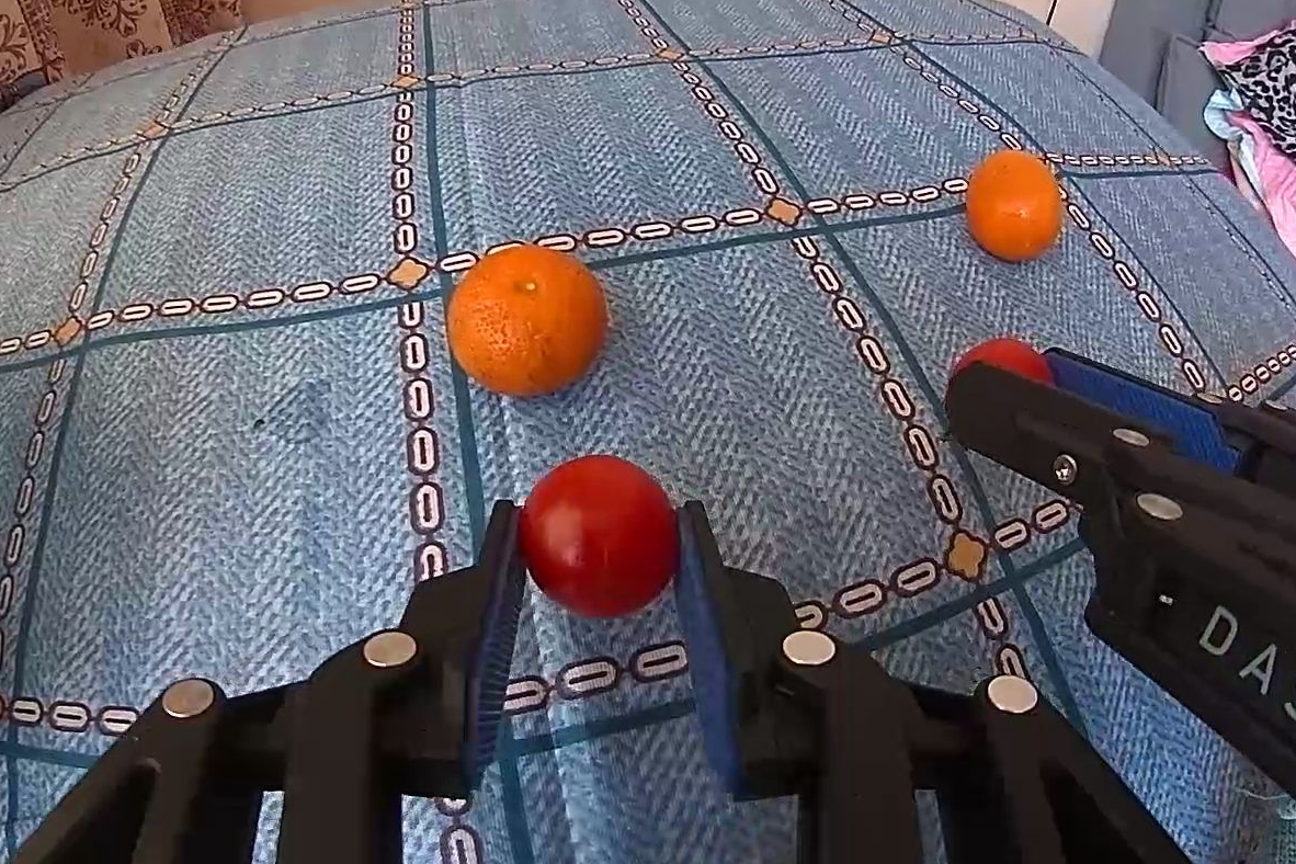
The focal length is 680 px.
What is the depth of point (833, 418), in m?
0.169
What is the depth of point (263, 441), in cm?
16.4
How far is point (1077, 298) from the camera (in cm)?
19.6
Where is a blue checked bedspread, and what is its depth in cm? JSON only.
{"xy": [207, 251], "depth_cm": 20.8}
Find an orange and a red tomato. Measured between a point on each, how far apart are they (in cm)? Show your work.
Orange: pixel (531, 311), depth: about 15.7 cm
Red tomato: pixel (598, 524), depth: about 10.8 cm
Difference across the image: about 4.1 cm
Depth difference = 15.7 - 10.8 = 4.9 cm
Total distance = sqrt(difference across the image^2 + depth difference^2) = sqrt(4.1^2 + 4.9^2) = 6.4 cm
